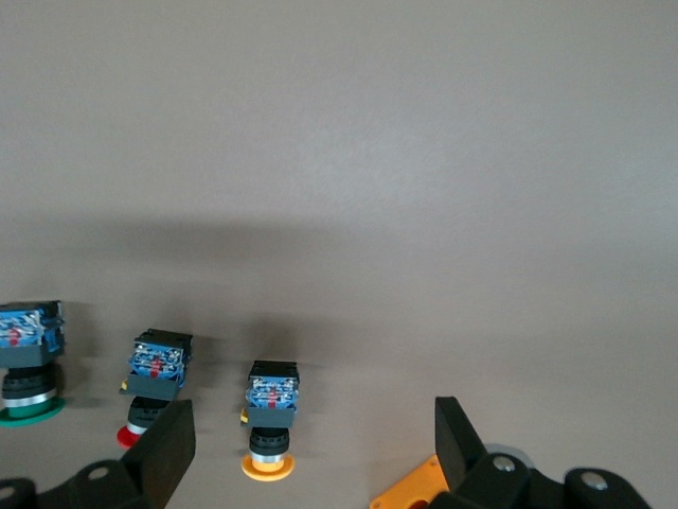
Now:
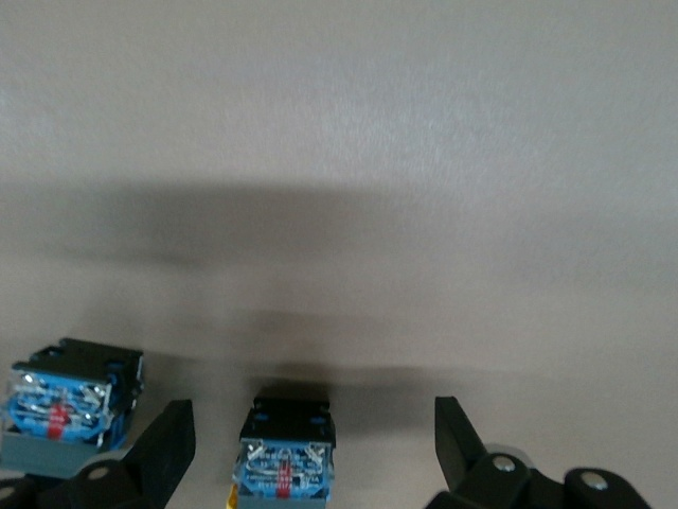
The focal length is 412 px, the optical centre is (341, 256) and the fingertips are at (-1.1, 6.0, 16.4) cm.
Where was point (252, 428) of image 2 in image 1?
[255, 372]
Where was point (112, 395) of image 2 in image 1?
[183, 355]
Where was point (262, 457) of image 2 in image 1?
[261, 386]
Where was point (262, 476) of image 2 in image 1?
[261, 396]
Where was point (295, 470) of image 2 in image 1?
[278, 392]
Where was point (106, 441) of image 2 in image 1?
[178, 380]
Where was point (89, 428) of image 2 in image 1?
[172, 372]
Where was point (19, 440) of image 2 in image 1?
[136, 378]
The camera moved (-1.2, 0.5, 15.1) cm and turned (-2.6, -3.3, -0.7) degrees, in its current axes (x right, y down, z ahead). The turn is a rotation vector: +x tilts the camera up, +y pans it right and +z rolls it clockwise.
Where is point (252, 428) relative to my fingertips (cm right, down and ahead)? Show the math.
Match in image 1: (255, 372)
Lens distortion: small
Corrected for the turn = (255, 372) rotated by (2.6, 3.3, 0.7) degrees = (279, 350)
Parallax in y = 350 − 428 = -78 px
Pixels from centre = 350 − 256 = 94 px
Depth = (focal length × move down − pixels from centre × move ahead) ÷ parallax = (412 × 0.5 − 94 × 15.1) ÷ (-78) = (206 − 1419.4) ÷ (-78) = -1213.4 ÷ (-78) = 15.6 cm
Right of the camera = (x − centre x) × depth ÷ focal length = (252 − 341) × 15.6 ÷ 412 = -3.4 cm
Down from the camera = (y − centre y) × depth ÷ focal length = (428 − 256) × 15.6 ÷ 412 = 6.5 cm
From the fingertips = (right, down, depth) − fingertips = (-3.4, 6.5, 15.6) − (-1.1, 6.0, 16.4) = (-2.3, 0.5, -0.8) cm
Between the fingers? maybe
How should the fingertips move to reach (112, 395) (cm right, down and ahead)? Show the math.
Match in image 1: (183, 355)
Lens distortion: small
Corrected for the turn = (183, 355) rotated by (2.6, 3.3, 0.7) degrees = (210, 332)
Parallax in x = 210 − 112 = 98 px
Pixels from centre = 210 − 341 = -131 px
Depth = (focal length × move right − pixels from centre × move ahead) ÷ parallax = (412 × (-1.2) − (-131) × 15.1) ÷ 98 = (-494.4 − (-1978.1)) ÷ 98 = 1483.7 ÷ 98 = 15.1 cm
Right of the camera ≈ -8.5 cm
Down from the camera ≈ 5.2 cm
From the fingertips = (right, down, depth) − fingertips = (-8.5, 5.2, 15.1) − (-1.1, 6.0, 16.4) = (-7.4, -0.8, -1.3) cm
Between the fingers? no
